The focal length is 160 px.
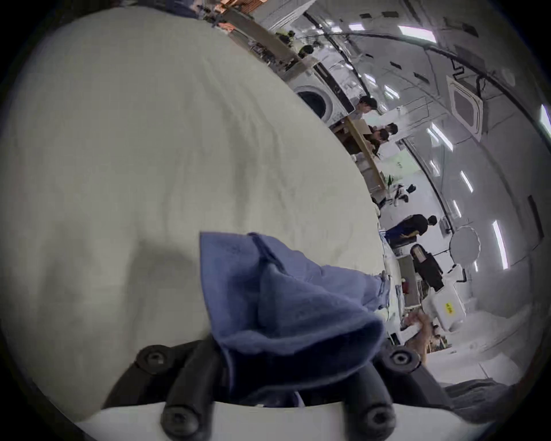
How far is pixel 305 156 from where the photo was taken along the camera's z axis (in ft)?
1.26

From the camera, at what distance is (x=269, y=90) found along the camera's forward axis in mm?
420

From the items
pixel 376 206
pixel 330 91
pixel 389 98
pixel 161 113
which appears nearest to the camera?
pixel 161 113

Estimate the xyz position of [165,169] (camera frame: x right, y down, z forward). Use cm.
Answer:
(-10.1, -4.7, 12.3)

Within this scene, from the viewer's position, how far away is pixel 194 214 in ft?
0.44

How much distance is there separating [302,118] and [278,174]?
43.0 cm

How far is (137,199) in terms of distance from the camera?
98mm

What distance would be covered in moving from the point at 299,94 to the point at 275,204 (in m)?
1.41

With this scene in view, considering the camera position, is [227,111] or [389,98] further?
[389,98]

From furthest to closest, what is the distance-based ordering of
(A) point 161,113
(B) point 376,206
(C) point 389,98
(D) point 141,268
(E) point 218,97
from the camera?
(C) point 389,98
(B) point 376,206
(E) point 218,97
(A) point 161,113
(D) point 141,268

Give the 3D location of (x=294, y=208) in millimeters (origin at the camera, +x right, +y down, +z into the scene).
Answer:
(29, -20, 257)

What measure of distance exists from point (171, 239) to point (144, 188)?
50 mm

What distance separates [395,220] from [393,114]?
4.47 meters

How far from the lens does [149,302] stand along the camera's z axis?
0.08 m

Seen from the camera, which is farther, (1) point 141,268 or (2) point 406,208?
(2) point 406,208

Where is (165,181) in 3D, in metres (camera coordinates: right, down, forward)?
(-0.098, -0.035, 0.121)

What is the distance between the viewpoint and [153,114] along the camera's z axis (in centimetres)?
12.0

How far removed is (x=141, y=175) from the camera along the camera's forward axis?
10.4 cm

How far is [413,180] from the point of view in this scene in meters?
3.62

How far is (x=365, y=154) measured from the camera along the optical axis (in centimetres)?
165.8

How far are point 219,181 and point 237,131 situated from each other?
10.2 centimetres

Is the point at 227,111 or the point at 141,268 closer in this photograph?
the point at 141,268

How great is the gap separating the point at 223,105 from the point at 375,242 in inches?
33.05
